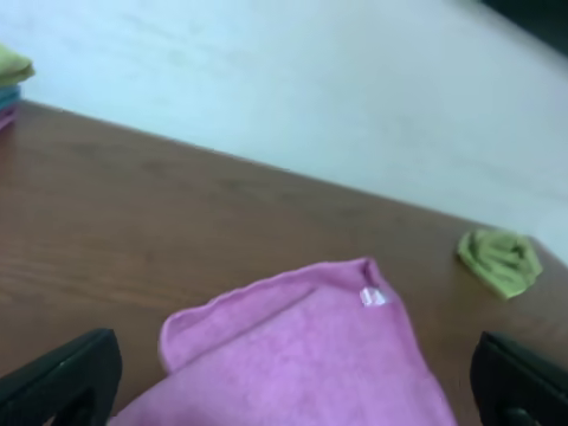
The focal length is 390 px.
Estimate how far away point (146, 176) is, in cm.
48.9
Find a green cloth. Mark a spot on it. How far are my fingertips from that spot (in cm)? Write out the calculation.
Where the fingertips would meet: at (289, 349), depth ~ 9.5 cm
Green cloth: at (496, 252), depth ~ 67.6 cm
Forward = object depth - fingertip depth = 67.6 - 9.5 = 58.1 cm
Right of the fingertips ~ 36.0 cm
Down from the fingertips ~ 3.5 cm
Straight-line distance = sqrt(forward**2 + right**2 + down**2) = sqrt(58.1**2 + 36.0**2 + 3.5**2) = 68.4 cm
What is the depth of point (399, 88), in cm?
68.4
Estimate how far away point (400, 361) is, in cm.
40.3
